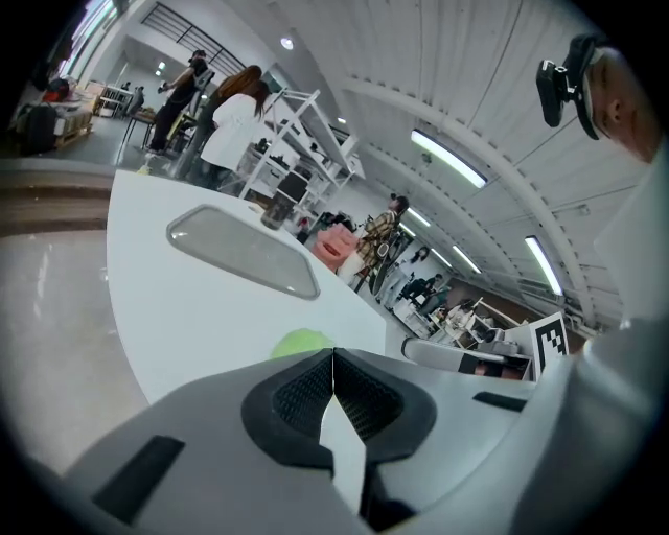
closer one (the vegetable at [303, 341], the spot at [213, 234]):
The vegetable at [303, 341].
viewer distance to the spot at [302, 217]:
346 centimeters.
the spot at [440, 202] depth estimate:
313 centimeters.
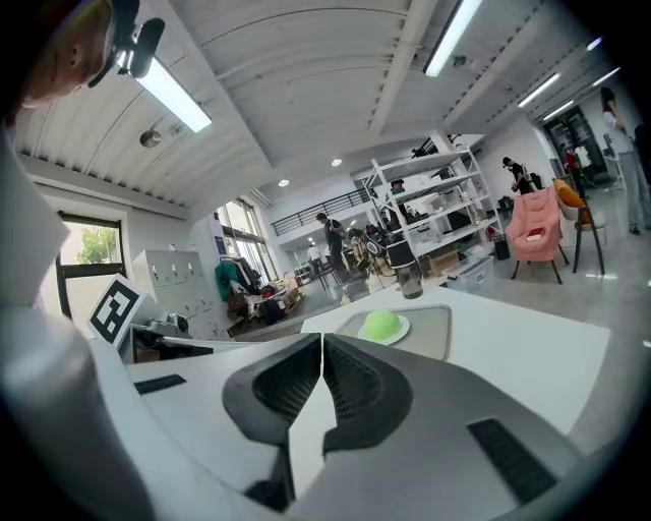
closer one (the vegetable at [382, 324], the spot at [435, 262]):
The vegetable at [382, 324].
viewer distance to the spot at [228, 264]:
286 centimeters.
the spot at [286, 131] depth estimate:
182 centimeters.
